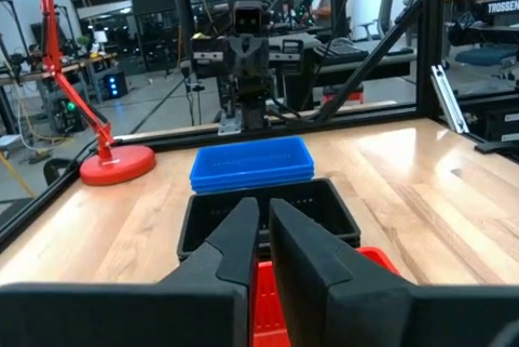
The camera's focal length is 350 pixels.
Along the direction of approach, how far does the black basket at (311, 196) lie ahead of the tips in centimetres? 25.2 centimeters
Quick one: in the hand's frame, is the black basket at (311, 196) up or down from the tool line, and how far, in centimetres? down 11.8 centimeters
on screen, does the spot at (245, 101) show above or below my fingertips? above
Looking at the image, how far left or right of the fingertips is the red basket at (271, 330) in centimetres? right 2.1 centimeters
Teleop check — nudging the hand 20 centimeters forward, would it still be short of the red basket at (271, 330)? no
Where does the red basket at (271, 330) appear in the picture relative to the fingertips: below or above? below
